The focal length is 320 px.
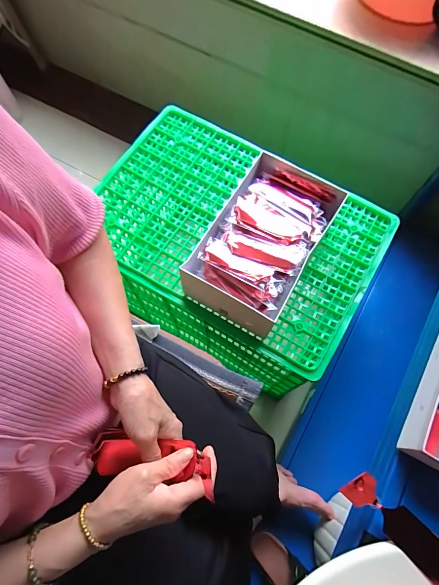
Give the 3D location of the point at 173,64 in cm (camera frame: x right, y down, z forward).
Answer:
(-16.0, -78.4, 128.1)

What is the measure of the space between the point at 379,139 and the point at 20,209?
3.876 feet

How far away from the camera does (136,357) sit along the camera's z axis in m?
0.331

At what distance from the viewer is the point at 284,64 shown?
104.9 cm

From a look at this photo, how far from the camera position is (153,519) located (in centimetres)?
26.2

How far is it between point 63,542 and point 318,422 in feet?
2.525

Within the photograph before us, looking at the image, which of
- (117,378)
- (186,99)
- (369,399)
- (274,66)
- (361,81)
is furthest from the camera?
(186,99)

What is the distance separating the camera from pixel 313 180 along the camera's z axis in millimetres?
671

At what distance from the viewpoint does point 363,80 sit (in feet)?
3.135

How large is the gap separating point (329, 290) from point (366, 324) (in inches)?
14.75

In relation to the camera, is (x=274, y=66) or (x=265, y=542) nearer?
(x=265, y=542)

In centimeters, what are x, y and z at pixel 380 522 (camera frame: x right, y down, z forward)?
(17.7, 25.4, 30.4)

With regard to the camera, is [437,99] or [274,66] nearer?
[437,99]

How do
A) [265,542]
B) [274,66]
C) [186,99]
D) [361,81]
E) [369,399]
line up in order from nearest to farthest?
1. [265,542]
2. [369,399]
3. [361,81]
4. [274,66]
5. [186,99]

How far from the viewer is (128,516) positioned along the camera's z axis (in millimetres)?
257

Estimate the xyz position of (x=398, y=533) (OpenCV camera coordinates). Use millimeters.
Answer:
(187, 252, 286)

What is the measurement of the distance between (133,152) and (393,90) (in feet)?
2.326

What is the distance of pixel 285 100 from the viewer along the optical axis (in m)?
1.176

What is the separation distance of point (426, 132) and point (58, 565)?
125.8 centimetres

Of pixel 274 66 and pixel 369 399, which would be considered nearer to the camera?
pixel 369 399

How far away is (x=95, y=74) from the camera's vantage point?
1536 millimetres

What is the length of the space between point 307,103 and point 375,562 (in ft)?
4.064

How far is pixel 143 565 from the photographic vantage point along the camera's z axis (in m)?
0.373
